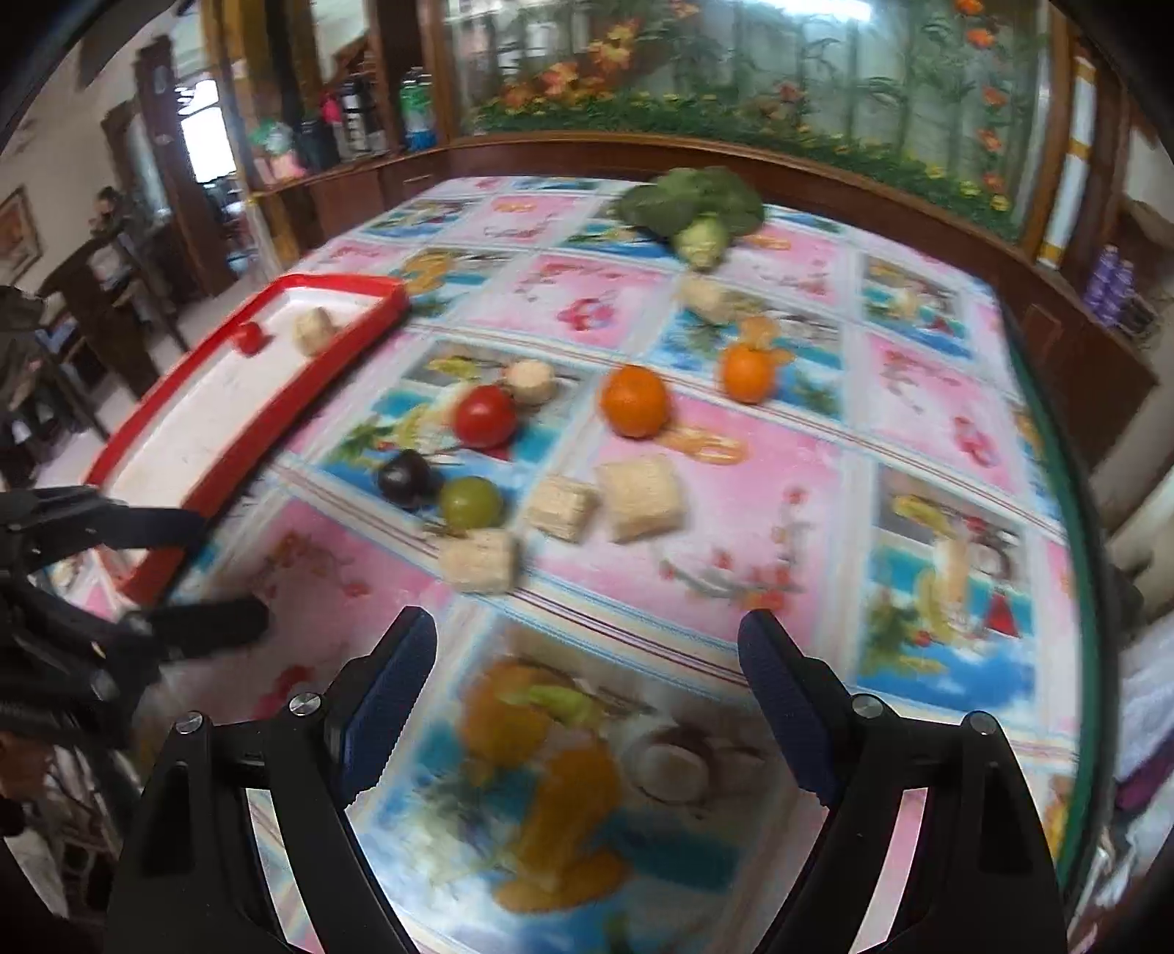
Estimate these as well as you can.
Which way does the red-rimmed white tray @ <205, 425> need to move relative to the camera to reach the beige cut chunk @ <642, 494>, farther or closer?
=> closer
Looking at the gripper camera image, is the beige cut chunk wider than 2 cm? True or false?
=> true
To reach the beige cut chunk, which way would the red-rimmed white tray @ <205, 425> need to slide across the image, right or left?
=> right
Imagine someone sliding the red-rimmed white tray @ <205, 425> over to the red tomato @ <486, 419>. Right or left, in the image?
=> right
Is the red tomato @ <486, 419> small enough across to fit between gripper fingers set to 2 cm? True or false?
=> false
